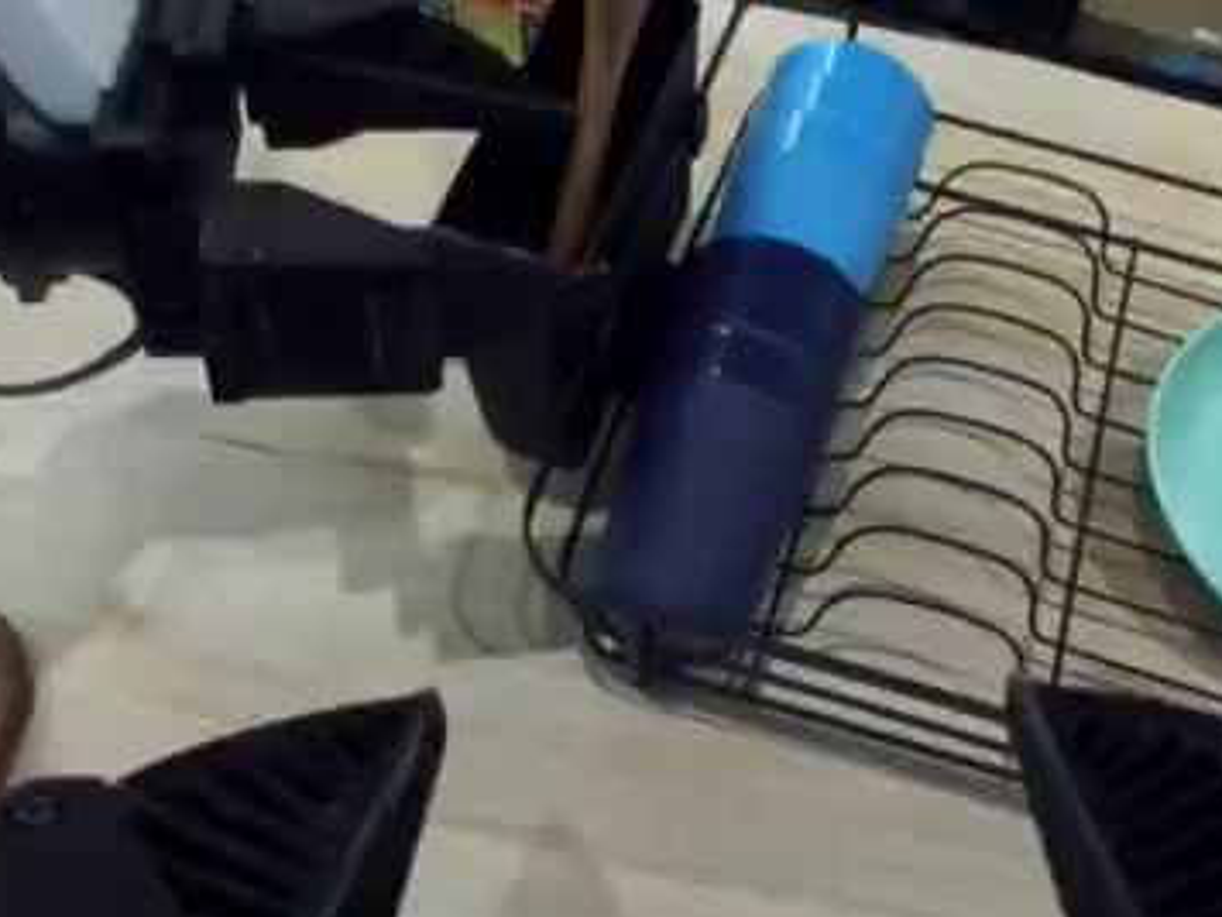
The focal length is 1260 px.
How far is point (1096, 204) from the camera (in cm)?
58.7
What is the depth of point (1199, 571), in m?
0.46
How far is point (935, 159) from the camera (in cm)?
59.7
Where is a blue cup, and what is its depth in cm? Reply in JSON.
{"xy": [835, 139], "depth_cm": 48.1}
